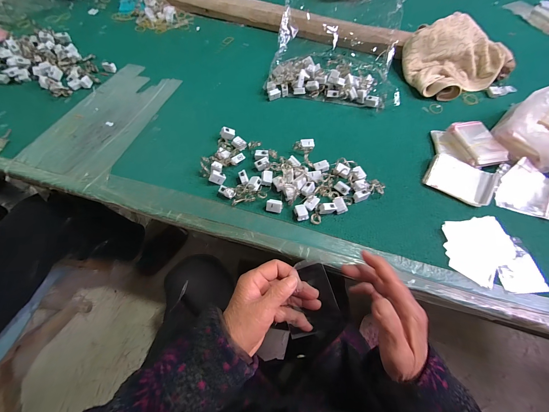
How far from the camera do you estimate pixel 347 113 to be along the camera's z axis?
0.54 m

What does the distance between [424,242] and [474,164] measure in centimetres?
20.4

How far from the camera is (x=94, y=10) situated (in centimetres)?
72.9

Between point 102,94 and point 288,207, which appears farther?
point 102,94

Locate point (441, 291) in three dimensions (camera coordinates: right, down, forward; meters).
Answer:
(0.263, 0.134, 0.364)

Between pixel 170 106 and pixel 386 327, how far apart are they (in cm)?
59.1

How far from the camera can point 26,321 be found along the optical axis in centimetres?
59.5

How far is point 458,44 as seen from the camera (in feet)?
1.85

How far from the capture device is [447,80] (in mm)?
567

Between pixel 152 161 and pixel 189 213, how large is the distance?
0.15 m

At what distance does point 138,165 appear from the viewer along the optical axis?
0.47 m

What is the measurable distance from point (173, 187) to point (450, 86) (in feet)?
2.16

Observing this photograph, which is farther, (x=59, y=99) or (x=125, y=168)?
(x=59, y=99)

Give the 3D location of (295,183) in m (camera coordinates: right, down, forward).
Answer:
(0.038, -0.041, 0.426)

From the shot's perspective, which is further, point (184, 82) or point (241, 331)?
point (184, 82)

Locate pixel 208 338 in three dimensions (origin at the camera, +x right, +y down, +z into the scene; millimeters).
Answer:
(-68, 136, 237)

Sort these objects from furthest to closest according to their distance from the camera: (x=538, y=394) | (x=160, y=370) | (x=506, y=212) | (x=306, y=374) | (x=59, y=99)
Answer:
1. (x=538, y=394)
2. (x=59, y=99)
3. (x=506, y=212)
4. (x=306, y=374)
5. (x=160, y=370)

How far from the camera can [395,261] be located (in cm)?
38.2

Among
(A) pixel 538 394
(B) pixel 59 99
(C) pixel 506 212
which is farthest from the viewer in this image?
(A) pixel 538 394

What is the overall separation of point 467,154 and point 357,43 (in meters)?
0.40

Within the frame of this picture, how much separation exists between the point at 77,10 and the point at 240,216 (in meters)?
0.91

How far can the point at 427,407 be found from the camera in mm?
225

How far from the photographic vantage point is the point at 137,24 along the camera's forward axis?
699 millimetres
